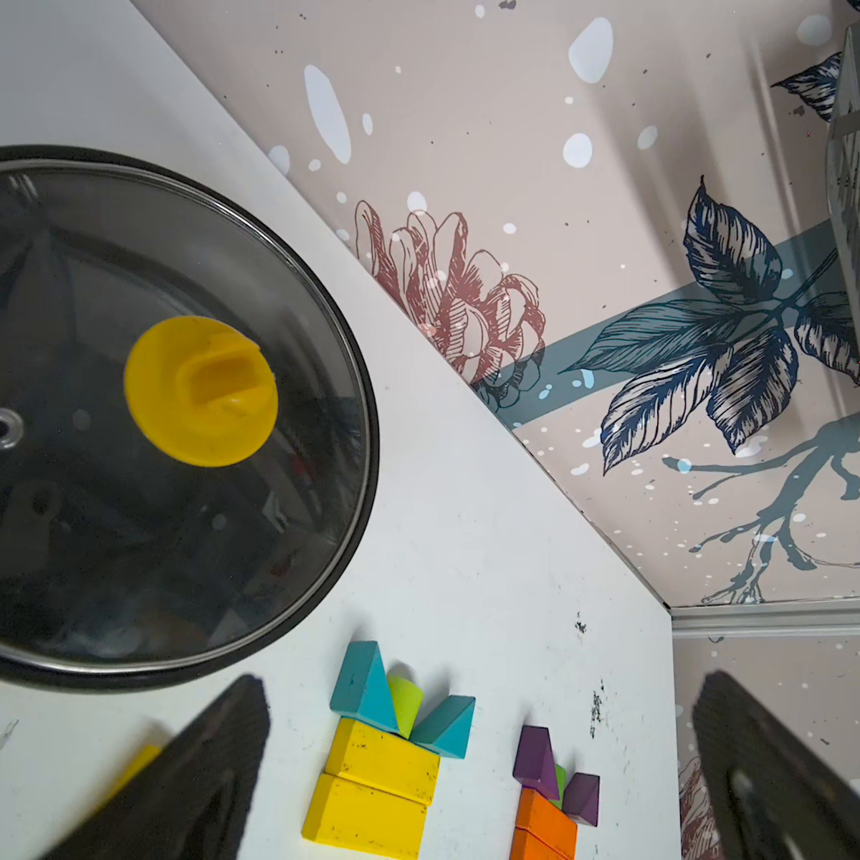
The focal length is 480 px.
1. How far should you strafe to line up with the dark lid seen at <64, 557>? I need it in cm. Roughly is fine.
11 cm left
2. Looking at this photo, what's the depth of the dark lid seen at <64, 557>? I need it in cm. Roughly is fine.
13 cm
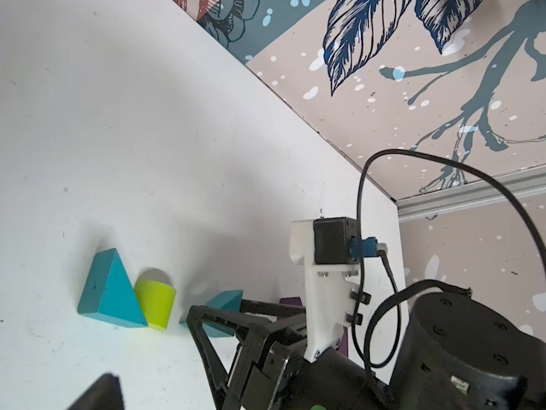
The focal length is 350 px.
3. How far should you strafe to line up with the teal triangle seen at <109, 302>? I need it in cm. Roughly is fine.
11 cm left
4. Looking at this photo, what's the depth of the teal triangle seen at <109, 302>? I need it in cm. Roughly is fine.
23 cm
